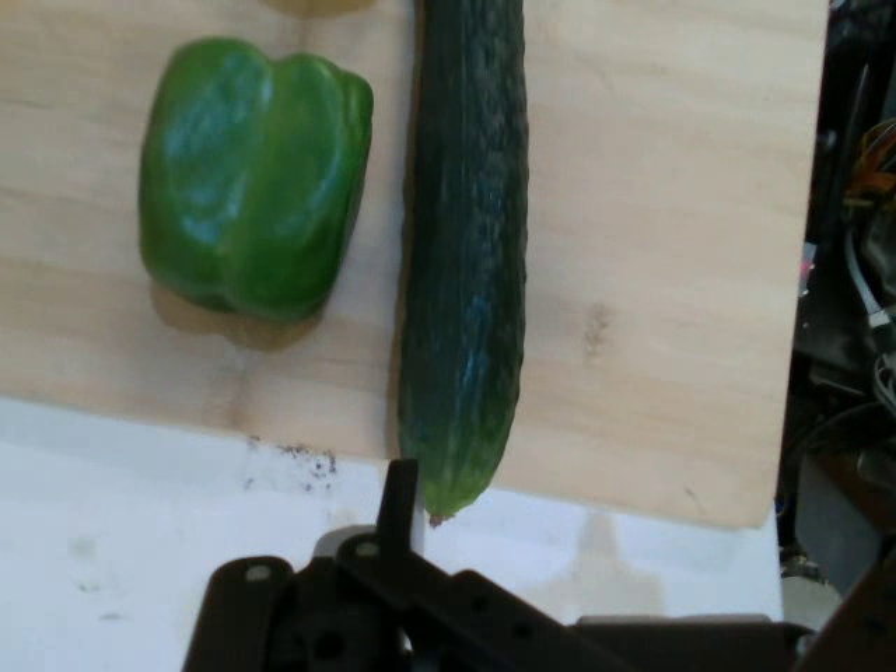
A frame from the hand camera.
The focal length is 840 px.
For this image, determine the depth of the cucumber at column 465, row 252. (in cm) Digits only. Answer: 25.1
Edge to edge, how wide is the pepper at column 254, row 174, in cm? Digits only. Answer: 6.3
